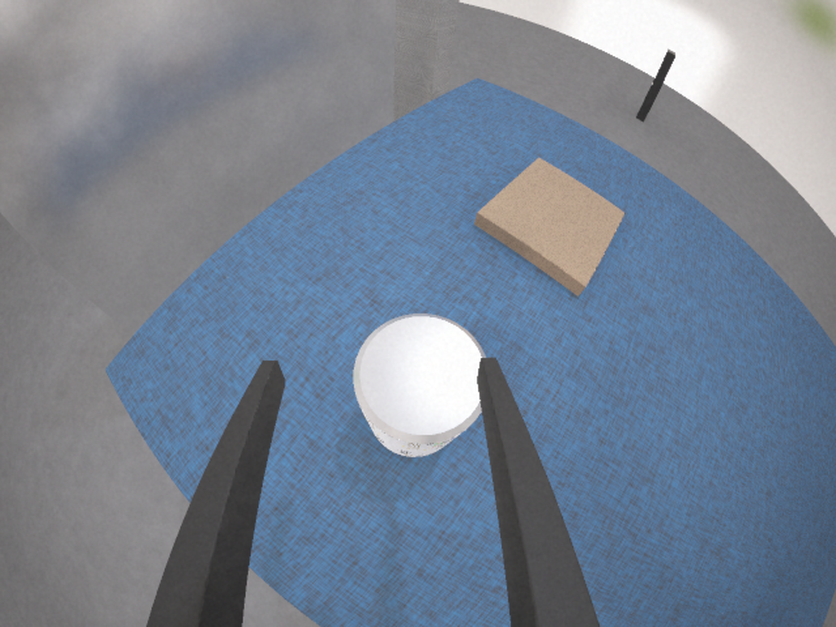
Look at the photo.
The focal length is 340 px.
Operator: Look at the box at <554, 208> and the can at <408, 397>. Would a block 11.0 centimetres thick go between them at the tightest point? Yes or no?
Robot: yes
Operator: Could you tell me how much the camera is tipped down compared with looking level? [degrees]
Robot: 62 degrees
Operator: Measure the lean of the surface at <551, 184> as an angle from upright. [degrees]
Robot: 90 degrees
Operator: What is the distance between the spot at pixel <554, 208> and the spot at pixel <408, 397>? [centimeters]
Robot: 30.8 centimetres
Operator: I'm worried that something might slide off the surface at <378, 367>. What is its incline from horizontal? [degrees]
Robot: 0 degrees
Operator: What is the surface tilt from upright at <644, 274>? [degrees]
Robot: 90 degrees
